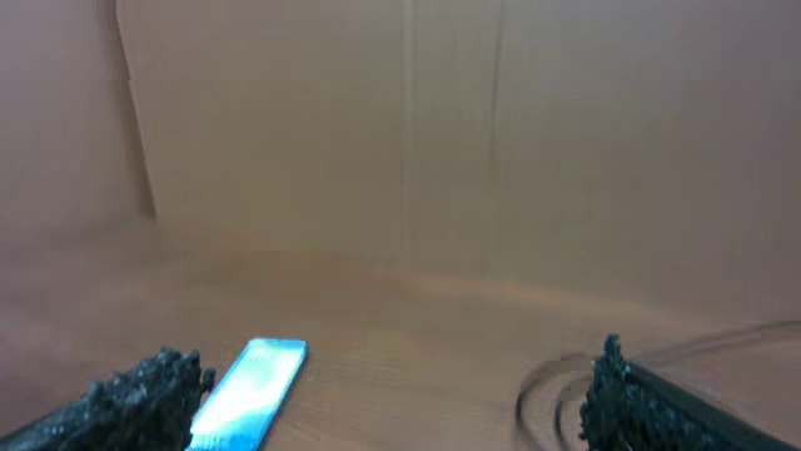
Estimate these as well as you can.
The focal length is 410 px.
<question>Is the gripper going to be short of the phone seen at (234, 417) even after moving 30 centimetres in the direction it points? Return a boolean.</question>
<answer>false</answer>
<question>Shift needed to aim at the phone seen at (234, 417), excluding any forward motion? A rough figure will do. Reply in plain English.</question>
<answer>I'd say 15 centimetres to the left and 25 centimetres down.</answer>
